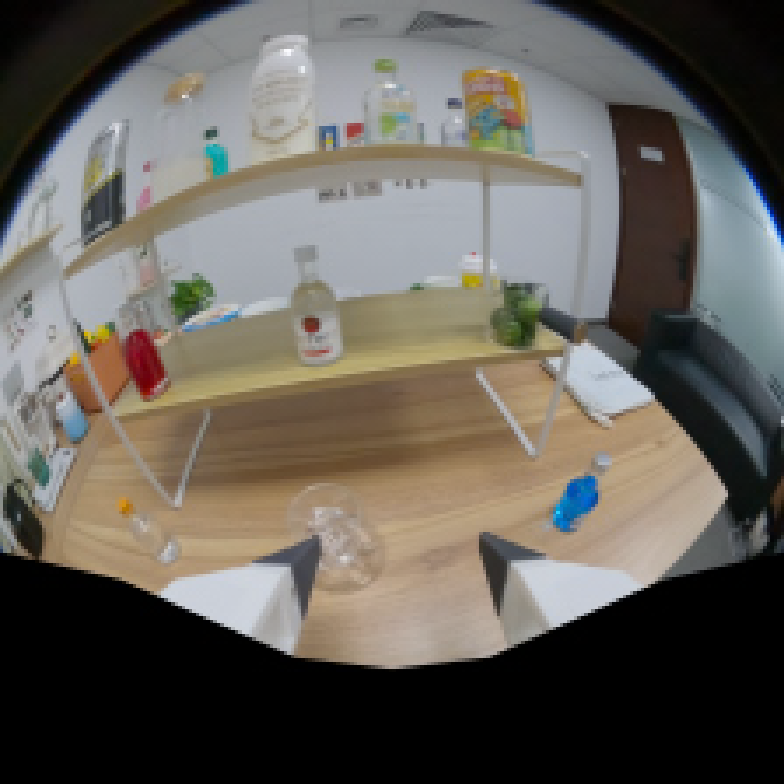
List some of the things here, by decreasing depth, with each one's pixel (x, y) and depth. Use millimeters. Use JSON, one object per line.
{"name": "white notebook", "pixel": [596, 379], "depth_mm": 458}
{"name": "wooden two-tier shelf", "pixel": [386, 337], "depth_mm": 291}
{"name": "glass with green leaves", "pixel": [516, 320], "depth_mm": 243}
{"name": "blue liquid bottle", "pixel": [579, 498], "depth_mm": 239}
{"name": "clear liquor bottle", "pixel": [313, 309], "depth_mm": 222}
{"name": "red bottle", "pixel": [148, 372], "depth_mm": 222}
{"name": "clear glass bowl", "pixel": [351, 554], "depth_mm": 222}

